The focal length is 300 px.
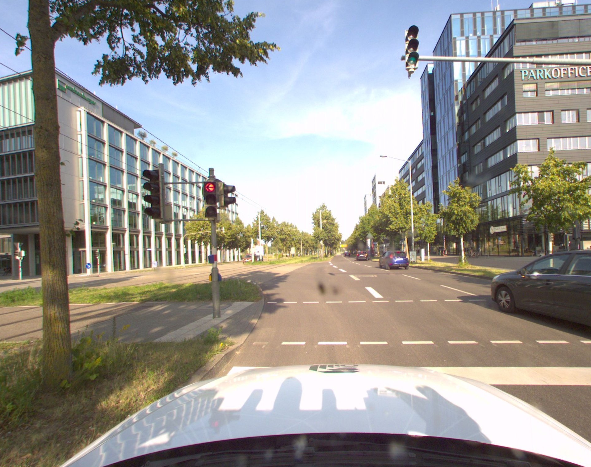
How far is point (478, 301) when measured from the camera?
7873mm

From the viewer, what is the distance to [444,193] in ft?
67.5

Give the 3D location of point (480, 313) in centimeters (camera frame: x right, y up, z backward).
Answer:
(433, -184, -645)

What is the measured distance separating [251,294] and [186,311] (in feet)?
7.65

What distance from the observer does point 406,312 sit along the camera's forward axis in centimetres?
687

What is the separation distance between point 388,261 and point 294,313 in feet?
51.1

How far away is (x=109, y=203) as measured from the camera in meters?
53.6

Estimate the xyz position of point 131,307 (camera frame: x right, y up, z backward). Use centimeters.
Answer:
(-461, -212, -902)

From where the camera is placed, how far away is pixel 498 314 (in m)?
6.27

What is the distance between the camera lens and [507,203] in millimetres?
38200

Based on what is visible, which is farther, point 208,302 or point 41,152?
point 208,302

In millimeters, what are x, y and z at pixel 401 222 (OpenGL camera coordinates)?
(13250, 1368, -36078)

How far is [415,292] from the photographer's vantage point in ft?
32.5

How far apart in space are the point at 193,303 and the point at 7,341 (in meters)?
4.15

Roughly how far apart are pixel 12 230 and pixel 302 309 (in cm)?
5691

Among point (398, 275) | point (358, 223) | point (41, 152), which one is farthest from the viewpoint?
point (358, 223)

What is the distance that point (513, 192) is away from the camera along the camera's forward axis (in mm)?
12707

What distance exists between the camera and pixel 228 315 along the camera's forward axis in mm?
7376

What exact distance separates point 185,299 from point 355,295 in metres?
5.53

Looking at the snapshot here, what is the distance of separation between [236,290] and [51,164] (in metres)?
7.45

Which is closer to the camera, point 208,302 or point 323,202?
point 208,302

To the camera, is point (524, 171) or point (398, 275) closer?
point (524, 171)

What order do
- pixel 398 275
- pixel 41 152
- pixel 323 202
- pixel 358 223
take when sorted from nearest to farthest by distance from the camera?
1. pixel 41 152
2. pixel 398 275
3. pixel 323 202
4. pixel 358 223
